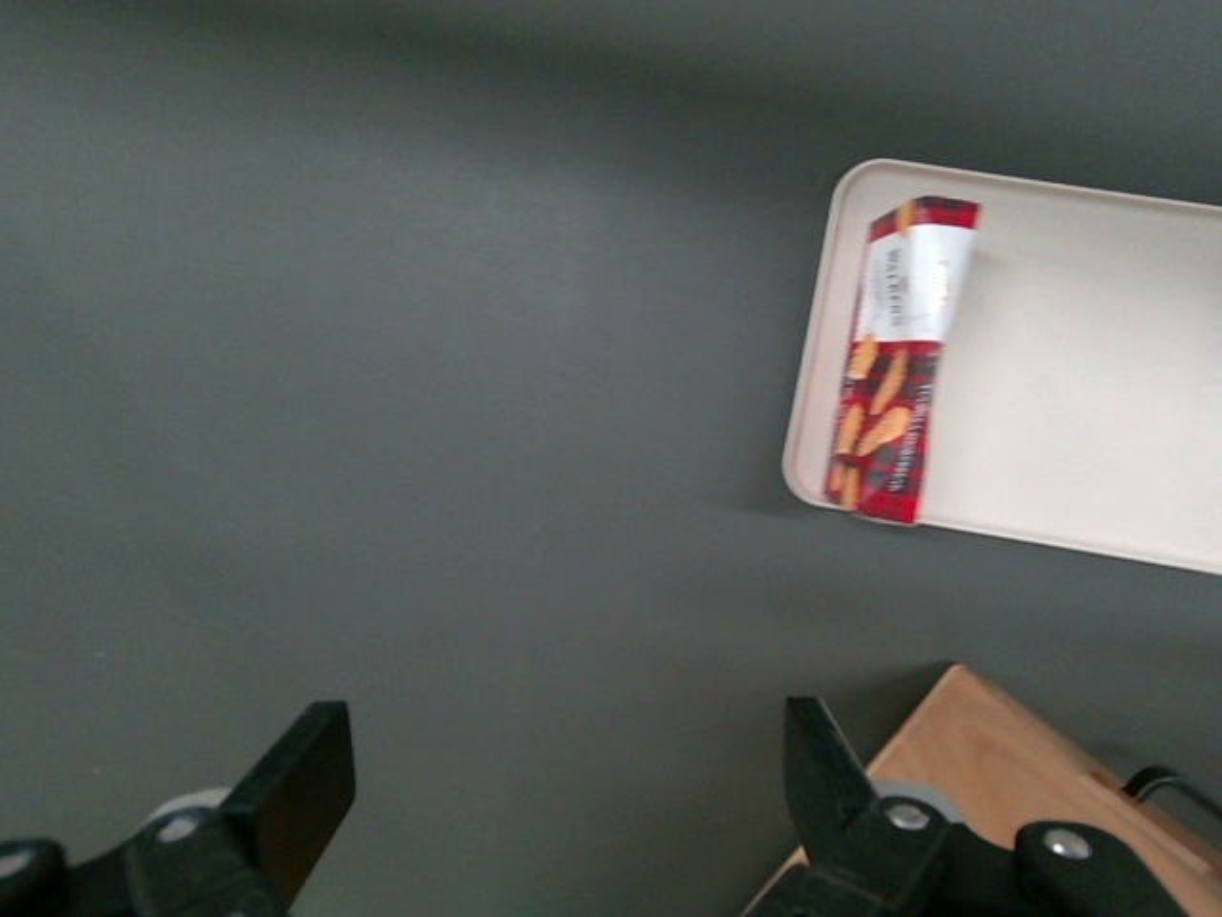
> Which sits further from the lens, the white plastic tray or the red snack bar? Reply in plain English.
The white plastic tray, by depth.
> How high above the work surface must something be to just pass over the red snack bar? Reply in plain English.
Its top is 0.107 m up.
